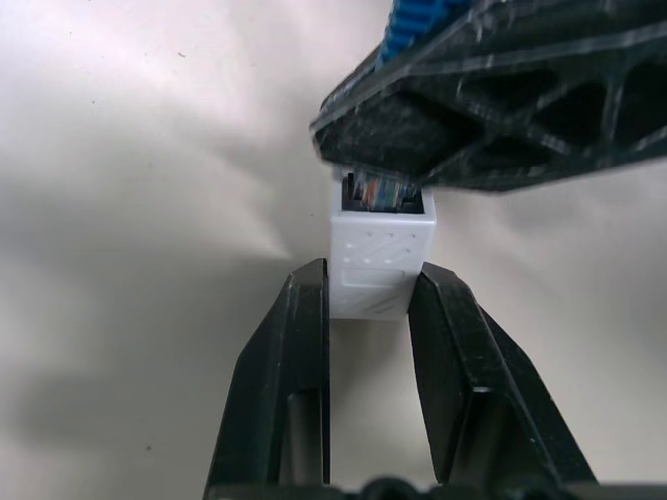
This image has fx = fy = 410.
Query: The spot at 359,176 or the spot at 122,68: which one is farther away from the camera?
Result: spot at 122,68
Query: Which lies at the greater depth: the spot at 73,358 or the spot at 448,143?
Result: spot at 73,358
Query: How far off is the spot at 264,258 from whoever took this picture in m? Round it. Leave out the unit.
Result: 0.10
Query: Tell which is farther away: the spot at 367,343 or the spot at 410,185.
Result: spot at 367,343
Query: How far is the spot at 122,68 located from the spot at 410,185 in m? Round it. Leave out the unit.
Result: 0.10
